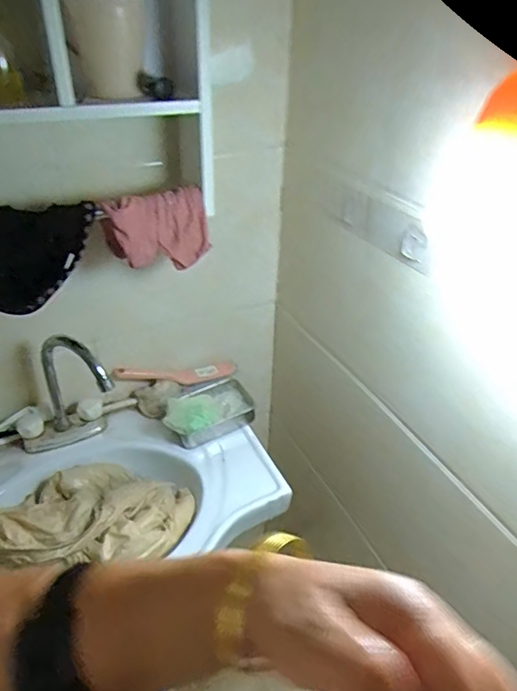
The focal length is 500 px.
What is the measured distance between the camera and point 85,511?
2.236 ft

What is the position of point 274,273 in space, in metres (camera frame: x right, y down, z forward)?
(0.031, -0.141, 0.972)

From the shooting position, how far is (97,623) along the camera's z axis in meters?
0.25

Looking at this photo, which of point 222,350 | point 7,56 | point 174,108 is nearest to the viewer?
point 7,56

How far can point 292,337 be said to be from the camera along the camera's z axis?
1.03 metres

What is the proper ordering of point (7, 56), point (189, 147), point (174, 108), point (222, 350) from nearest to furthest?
point (7, 56) → point (174, 108) → point (189, 147) → point (222, 350)

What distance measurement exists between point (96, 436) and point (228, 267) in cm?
38.7

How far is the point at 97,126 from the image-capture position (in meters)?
0.62

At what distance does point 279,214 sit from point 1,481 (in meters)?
0.64

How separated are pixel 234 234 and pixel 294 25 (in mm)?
330

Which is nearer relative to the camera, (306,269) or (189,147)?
(189,147)

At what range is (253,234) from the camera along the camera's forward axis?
904mm

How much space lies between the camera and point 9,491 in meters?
0.79

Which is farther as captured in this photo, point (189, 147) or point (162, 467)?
point (162, 467)

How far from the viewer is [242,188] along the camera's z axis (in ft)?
2.78

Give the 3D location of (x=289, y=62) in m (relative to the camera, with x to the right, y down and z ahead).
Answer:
(0.046, -0.426, 0.745)

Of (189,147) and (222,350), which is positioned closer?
(189,147)

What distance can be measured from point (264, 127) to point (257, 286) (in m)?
0.29

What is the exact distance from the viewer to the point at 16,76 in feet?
1.95

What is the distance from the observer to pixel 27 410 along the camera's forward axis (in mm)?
841

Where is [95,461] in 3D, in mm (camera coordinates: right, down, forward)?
(-277, 195, 843)

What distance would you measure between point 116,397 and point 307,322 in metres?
0.40

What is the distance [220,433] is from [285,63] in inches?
23.77
